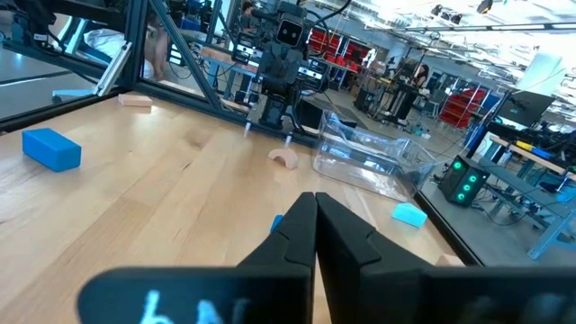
Q1. Give the straight-line distance between the blue block at (47, 147) and the tool tip. [cm] Tell me briefly.
A1. From the fingertips, the distance to the blue block at (47, 147) comes to 38.9 cm.

